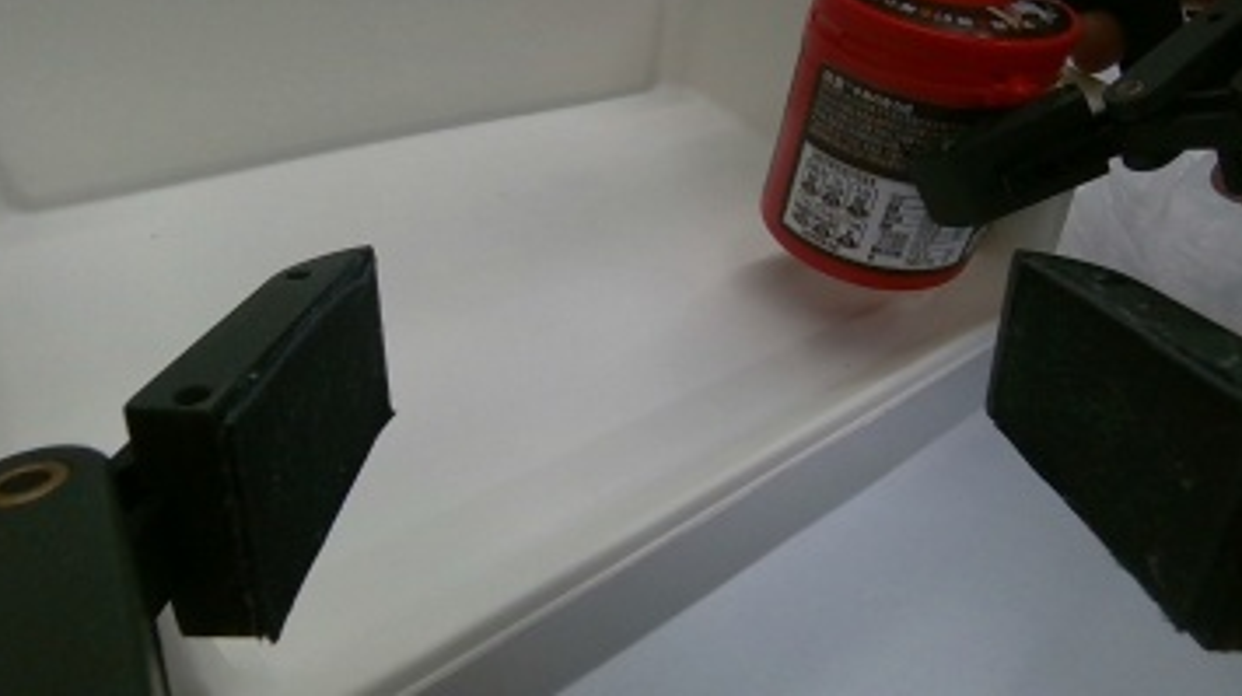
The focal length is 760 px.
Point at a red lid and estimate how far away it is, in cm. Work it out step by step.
Location: (949, 29)
Edges: (818, 3), (1064, 58)
Apparent span = √((1064 - 818)² + (58 - 3)²) = 252 px
Real span ≈ 5.8 cm
Distance from the camera = focal length · real span / apparent span = 760 · 5.8 / 252 = 17.5 cm
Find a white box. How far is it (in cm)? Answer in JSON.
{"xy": [201, 92], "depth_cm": 24.2}
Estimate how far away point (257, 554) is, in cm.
7.3
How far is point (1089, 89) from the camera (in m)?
0.187
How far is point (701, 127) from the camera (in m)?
0.330
